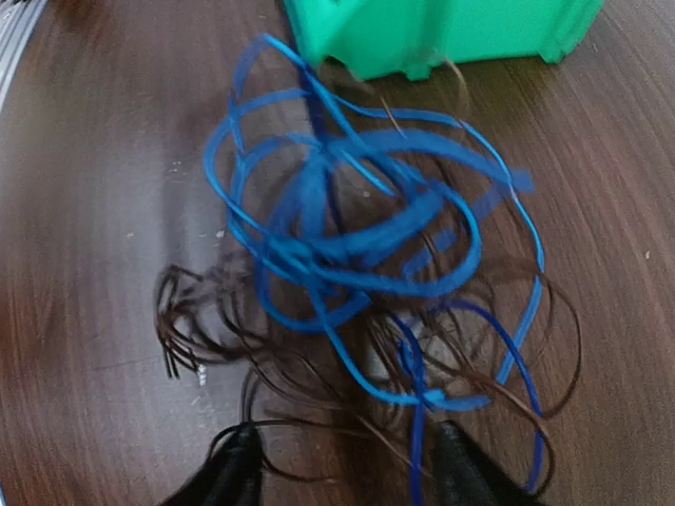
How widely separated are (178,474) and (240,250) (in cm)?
10.6

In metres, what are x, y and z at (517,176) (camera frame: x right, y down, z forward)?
(0.082, -0.035, 0.153)

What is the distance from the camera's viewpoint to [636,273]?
13.7 centimetres

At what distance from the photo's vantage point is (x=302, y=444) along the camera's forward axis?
127 mm

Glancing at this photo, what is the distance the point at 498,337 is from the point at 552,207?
67mm

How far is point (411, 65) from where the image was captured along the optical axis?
155 mm

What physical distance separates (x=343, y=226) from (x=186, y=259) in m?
0.07

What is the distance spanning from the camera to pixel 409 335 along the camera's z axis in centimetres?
13.7

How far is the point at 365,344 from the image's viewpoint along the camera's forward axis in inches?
5.40

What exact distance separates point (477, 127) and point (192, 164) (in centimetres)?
14.2

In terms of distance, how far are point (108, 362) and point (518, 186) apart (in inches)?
8.28

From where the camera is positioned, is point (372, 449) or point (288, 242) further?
point (288, 242)

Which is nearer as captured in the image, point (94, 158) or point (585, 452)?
point (585, 452)

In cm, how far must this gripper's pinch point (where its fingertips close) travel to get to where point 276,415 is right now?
4.9

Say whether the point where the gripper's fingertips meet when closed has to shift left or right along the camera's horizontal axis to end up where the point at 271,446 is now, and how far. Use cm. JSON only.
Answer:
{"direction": "left", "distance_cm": 3.0}

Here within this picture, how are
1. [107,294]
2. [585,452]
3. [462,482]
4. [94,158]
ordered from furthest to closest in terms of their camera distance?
1. [94,158]
2. [107,294]
3. [585,452]
4. [462,482]

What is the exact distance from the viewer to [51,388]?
13.5 centimetres

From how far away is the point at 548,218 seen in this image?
147 millimetres

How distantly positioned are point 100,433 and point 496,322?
0.19 m

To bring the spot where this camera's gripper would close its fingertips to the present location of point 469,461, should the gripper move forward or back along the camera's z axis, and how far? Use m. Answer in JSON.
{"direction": "back", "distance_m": 0.024}

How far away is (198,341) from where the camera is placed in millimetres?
140

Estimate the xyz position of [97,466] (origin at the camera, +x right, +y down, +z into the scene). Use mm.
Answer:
(-121, 106, 125)

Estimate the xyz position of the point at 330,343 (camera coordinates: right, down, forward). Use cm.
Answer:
(-0.5, 3.6, 13.8)

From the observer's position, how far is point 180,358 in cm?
13.9

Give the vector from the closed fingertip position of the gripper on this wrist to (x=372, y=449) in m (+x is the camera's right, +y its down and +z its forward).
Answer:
(0.010, 0.024, 0.034)

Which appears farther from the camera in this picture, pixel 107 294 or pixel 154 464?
pixel 107 294

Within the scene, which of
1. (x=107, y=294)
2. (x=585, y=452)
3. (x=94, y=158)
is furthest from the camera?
(x=94, y=158)
